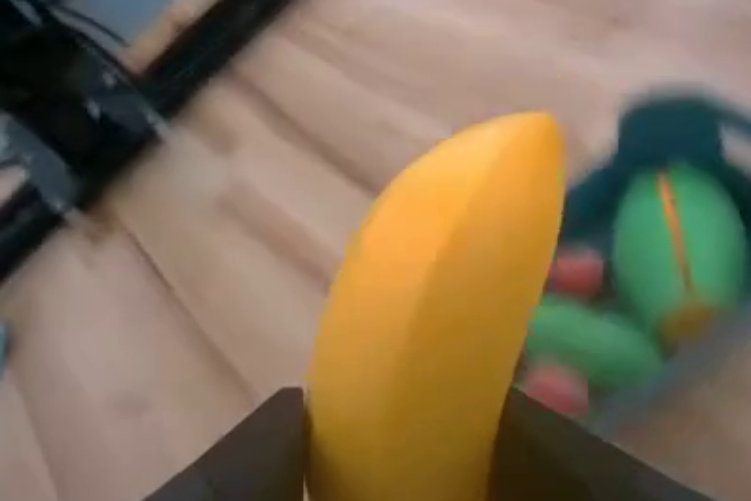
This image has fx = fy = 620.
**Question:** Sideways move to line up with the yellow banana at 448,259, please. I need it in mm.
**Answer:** Approximately 4mm to the right.

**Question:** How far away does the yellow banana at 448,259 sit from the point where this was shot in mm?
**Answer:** 81mm.

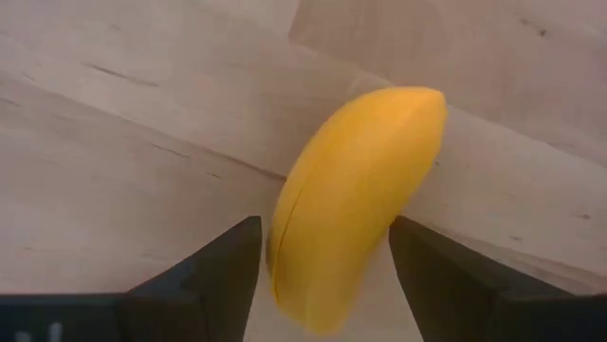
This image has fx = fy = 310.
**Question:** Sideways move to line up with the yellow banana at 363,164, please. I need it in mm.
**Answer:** Approximately 8mm to the right.

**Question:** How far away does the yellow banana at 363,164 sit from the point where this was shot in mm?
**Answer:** 92mm.

